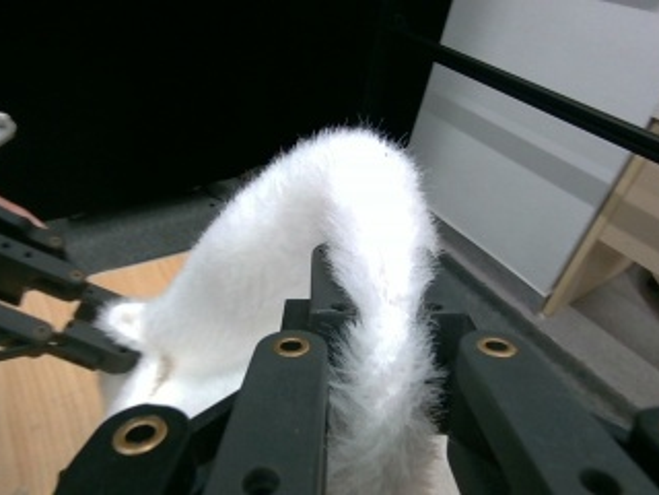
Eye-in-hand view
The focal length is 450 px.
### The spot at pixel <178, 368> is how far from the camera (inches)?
8.5in.

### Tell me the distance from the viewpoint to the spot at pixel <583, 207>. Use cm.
123.5cm.

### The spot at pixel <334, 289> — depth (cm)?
9.2cm.

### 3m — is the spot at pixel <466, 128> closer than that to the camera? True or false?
True.

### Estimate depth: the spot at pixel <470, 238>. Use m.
1.578m.

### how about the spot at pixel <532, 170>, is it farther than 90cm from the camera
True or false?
True.

